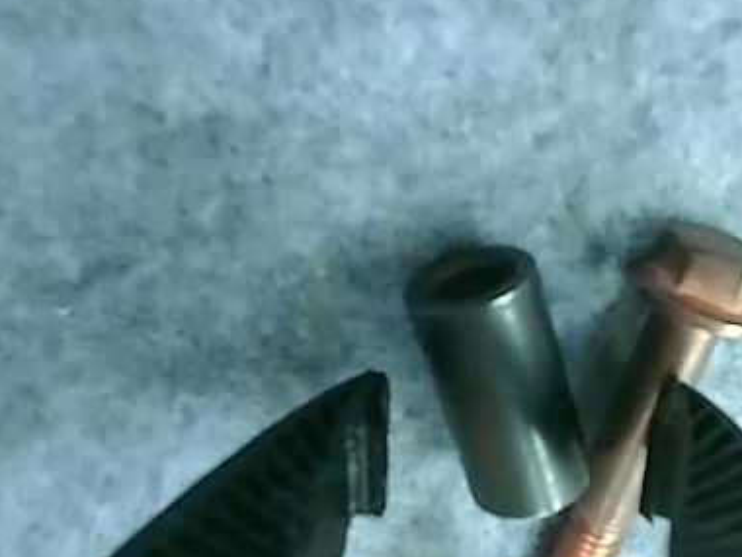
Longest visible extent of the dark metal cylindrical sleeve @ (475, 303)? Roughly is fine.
It's about 4 cm long.
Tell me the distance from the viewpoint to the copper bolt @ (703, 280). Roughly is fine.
About 12 cm.
